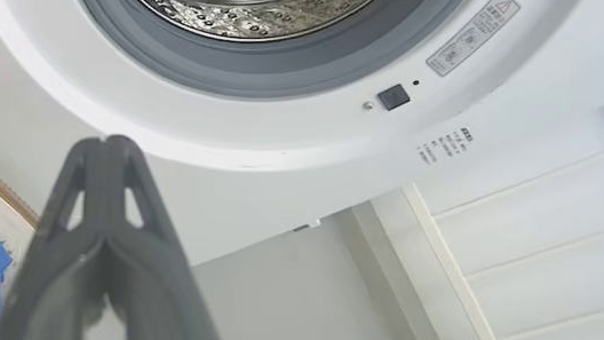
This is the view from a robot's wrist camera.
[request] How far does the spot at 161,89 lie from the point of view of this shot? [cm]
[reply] About 52.4 centimetres
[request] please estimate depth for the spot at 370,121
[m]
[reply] About 0.577 metres
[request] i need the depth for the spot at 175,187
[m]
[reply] About 0.590 metres
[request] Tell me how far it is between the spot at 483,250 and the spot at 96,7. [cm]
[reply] About 180.8 centimetres
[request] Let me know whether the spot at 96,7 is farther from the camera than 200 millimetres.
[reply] Yes
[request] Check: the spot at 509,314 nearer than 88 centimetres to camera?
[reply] No
